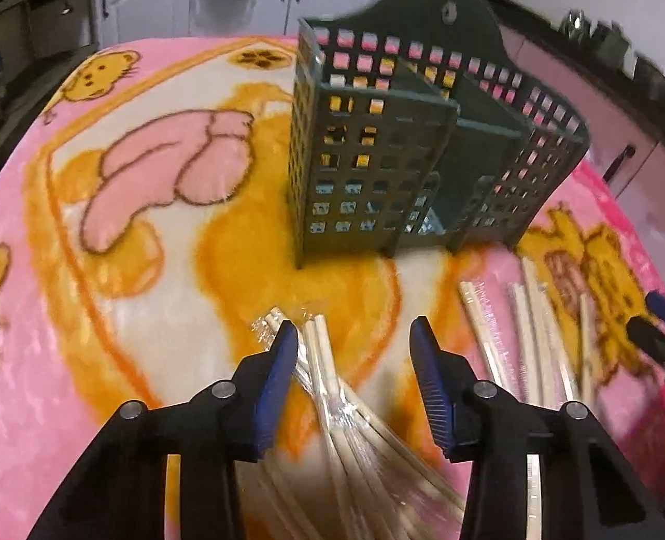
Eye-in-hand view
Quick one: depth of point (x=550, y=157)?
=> approx. 6.1 inches
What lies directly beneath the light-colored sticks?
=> A cartoon-patterned cloth
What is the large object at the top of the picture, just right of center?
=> A dark green perforated utensil caddy
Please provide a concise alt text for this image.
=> Black gripper fingers are positioned above wrapped chopsticks on a colorful cartoon-patterned cloth, with a dark green perforated caddy behind them.
